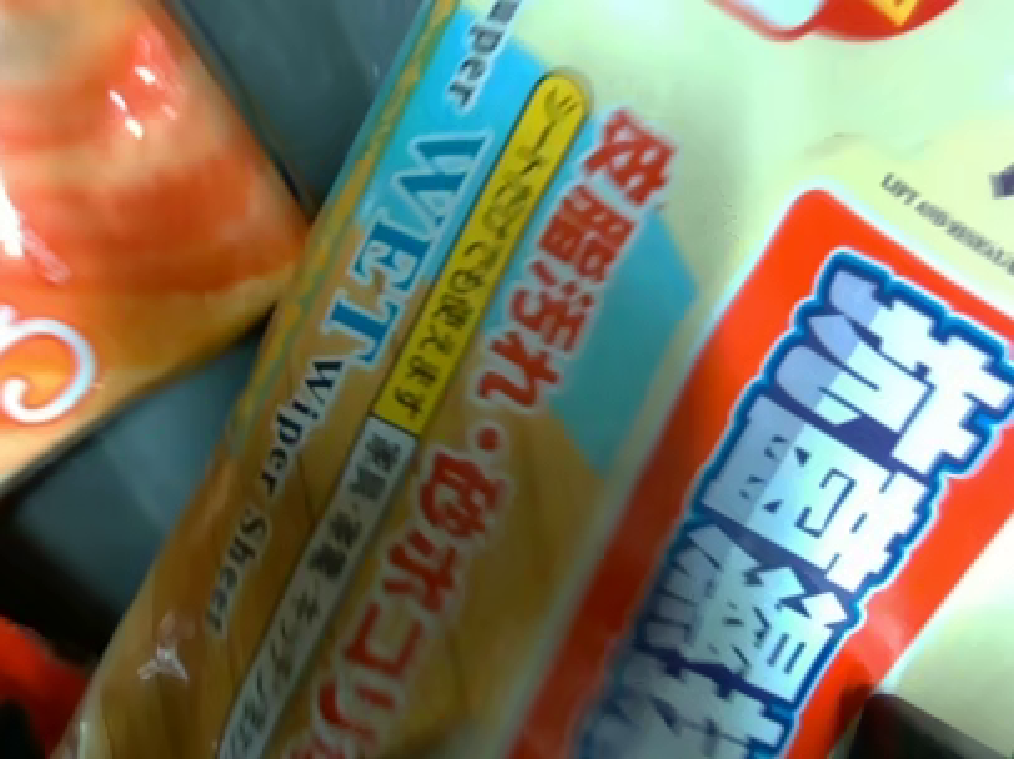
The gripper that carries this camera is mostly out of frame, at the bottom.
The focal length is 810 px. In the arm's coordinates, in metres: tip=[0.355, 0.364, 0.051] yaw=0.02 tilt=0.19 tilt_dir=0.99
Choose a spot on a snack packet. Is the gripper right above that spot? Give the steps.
Snack packet: at (81, 210)
Where the gripper would land: (438, 739)
Gap right in the image ≈ -0.037 m
Gap up in the image ≈ 0.060 m
Image right, in the arm's axes = (cos(yaw), sin(yaw)) = (cos(0.02), sin(0.02)) = (1.000, 0.020)
Image up, in the arm's axes = (-sin(yaw), cos(yaw)) = (-0.020, 1.000)
Move = gap right × image right + gap up × image up = -0.037 × (1.000, 0.020) + 0.060 × (-0.020, 1.000) = (-0.038, 0.059) m
New position = tip + move = (0.355, 0.364) + (-0.038, 0.059) = (0.317, 0.423) m
Distance to move = √((-0.038)² + 0.059²) = 0.070 m
Lined up (within 0.02 m)? 0.070 ≥ 0.02, so no
